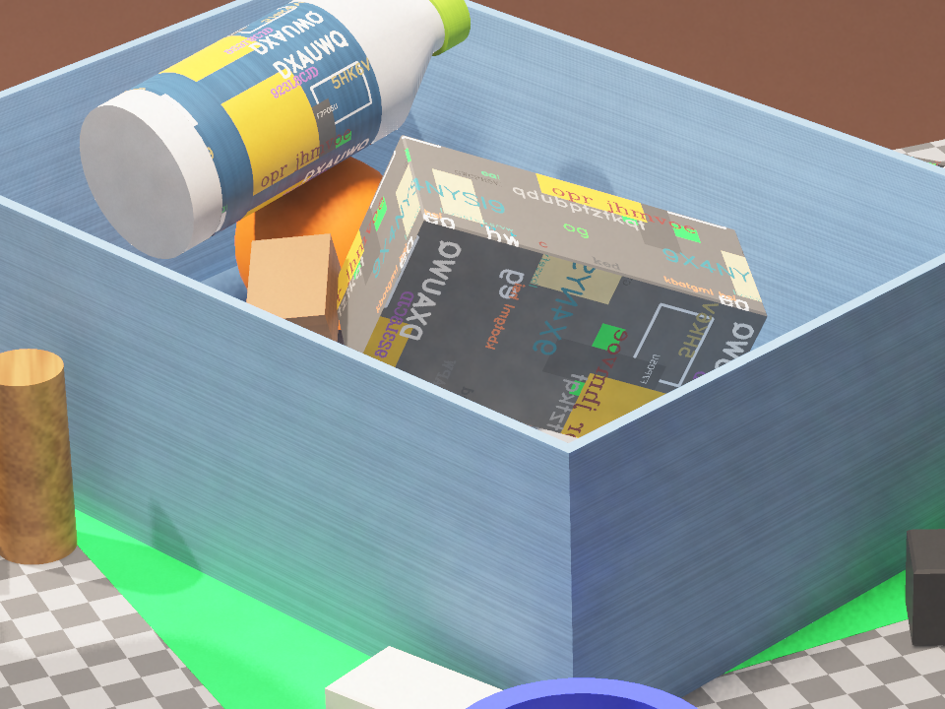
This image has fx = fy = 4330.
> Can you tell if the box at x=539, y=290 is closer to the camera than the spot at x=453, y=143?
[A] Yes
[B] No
[A]
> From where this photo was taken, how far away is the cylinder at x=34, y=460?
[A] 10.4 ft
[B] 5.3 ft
[B]
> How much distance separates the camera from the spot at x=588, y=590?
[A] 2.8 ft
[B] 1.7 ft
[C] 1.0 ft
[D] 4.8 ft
[D]
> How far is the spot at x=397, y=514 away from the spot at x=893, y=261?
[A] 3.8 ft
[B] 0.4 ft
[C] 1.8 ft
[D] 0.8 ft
[D]
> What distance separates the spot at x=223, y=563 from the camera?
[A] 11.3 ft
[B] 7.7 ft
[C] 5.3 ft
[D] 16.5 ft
[C]
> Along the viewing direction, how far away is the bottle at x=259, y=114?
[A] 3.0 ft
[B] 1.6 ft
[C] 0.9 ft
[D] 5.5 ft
[D]
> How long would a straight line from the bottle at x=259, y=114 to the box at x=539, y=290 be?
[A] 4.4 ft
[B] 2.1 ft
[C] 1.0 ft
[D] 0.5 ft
[D]
